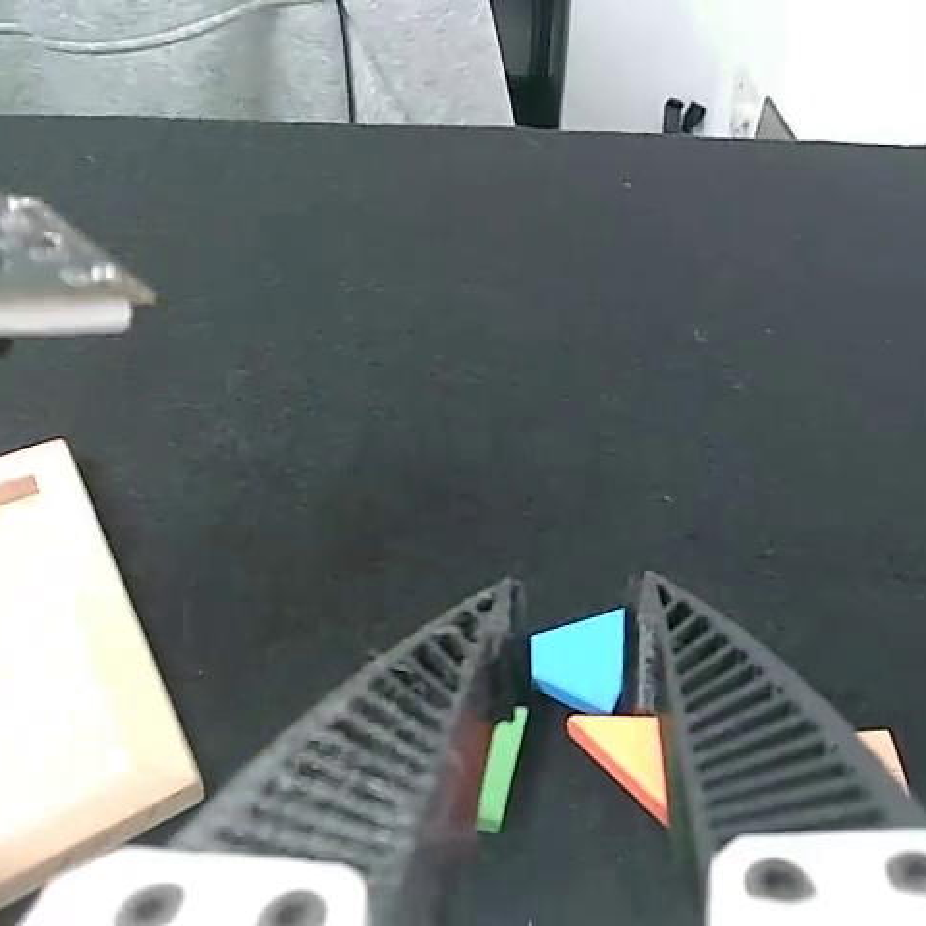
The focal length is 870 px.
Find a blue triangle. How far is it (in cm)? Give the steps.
Position in the image: (575, 658)
Opposite edges: (579, 620), (579, 710)
Span in pixels = 710 - 620 = 90 px
Real span ≈ 2.2 cm
Depth = focal length · real span / span in pixels = 870 · 2.2 / 90 = 21.3 cm
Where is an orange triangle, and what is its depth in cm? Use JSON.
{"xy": [631, 755], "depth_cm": 19.7}
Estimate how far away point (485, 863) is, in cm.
19.0
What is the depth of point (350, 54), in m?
0.536
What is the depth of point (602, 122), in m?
1.079
